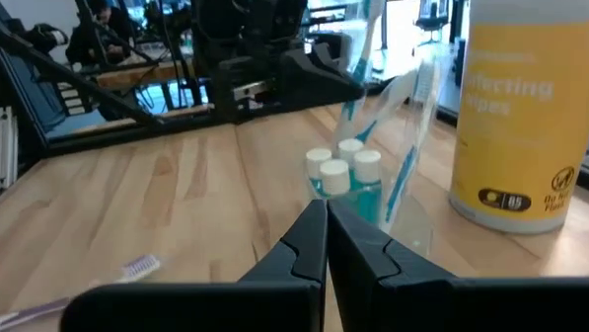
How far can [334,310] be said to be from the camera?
265 mm

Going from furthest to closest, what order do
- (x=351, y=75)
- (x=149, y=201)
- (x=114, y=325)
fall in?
(x=149, y=201), (x=351, y=75), (x=114, y=325)

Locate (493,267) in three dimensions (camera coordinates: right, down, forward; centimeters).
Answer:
(16.8, 8.5, 26.6)

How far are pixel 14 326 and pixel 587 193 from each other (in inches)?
22.03

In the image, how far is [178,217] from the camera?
15.35 inches

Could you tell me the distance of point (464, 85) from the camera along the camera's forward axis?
28.5 cm

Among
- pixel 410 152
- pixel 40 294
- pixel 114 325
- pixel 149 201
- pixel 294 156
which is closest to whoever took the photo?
pixel 114 325

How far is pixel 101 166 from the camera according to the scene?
0.548 metres

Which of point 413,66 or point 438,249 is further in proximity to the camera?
point 438,249

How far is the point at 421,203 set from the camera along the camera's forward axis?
35.8 centimetres

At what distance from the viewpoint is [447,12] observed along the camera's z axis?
3858 millimetres

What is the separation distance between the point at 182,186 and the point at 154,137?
0.762 ft

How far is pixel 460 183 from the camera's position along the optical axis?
31.8cm

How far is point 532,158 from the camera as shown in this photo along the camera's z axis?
0.839 feet

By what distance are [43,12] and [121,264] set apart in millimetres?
3601

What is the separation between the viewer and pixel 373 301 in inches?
2.49

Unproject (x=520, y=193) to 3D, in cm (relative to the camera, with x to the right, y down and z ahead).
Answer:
(19.6, 2.3, 27.3)

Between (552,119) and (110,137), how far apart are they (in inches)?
26.72

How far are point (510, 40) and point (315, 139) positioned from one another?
0.343 metres

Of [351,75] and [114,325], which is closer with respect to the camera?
[114,325]

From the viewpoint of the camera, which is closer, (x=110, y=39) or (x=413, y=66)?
(x=413, y=66)

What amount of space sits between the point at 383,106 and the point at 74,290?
1.089 ft

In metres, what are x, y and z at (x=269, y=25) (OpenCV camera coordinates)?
(-0.021, -0.122, 0.277)
